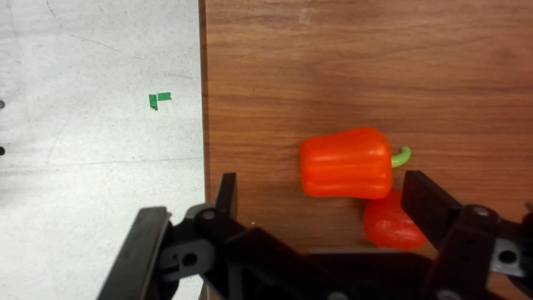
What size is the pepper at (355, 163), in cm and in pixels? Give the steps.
Real size ≈ 6.8 cm
Edges: (301, 163), (403, 163)
Apparent size = 403 − 301 = 102 px
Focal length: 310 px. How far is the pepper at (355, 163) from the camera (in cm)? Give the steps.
Distance from the camera = focal length × real size / apparent size = 310 × 6.8 / 102 = 20.7 cm
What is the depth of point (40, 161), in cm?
97.4
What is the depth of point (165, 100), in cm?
94.0
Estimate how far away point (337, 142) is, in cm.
19.6
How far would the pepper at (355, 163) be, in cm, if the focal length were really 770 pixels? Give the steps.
Distance from the camera = focal length × real size / apparent size = 770 × 6.8 / 102 = 51.3 cm
